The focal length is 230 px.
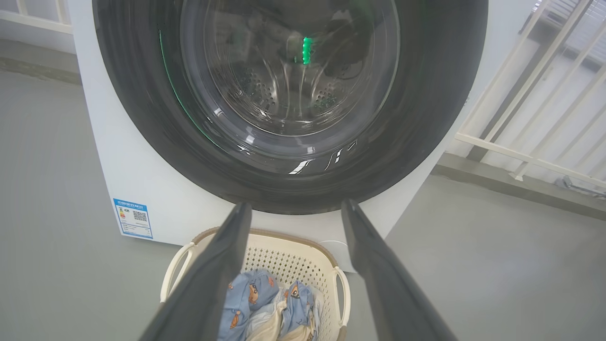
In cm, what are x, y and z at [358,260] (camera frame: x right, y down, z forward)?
(1.9, 2.8, 8.3)

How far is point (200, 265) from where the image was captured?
0.234 feet

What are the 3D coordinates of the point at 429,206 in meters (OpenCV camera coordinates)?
(0.573, 0.106, 1.058)

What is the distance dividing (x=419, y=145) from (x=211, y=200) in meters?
0.386

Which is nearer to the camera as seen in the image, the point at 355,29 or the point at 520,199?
the point at 355,29

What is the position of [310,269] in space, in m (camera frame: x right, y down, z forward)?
(0.015, 0.196, 0.526)

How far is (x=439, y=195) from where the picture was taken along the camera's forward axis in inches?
46.15

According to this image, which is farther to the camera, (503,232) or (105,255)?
(503,232)

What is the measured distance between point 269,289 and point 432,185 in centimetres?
109.7

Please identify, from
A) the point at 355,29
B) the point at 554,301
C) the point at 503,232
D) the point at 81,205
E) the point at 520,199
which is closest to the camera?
the point at 355,29

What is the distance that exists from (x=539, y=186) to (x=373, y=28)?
1.850 meters

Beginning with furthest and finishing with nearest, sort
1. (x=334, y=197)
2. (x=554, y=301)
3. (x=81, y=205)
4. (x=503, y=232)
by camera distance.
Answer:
(x=503, y=232)
(x=554, y=301)
(x=81, y=205)
(x=334, y=197)

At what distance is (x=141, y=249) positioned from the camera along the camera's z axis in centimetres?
53.6

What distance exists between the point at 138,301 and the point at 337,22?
60.6cm

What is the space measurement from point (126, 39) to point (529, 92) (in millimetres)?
1765

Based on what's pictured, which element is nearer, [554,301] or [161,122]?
[161,122]

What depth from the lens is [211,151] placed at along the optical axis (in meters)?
0.374

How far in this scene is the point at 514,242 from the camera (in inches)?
39.27

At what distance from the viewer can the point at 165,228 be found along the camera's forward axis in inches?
20.08

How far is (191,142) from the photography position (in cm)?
36.3

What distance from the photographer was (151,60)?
30.4 centimetres

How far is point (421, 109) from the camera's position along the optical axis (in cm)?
32.5

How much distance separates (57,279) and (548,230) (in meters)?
1.924
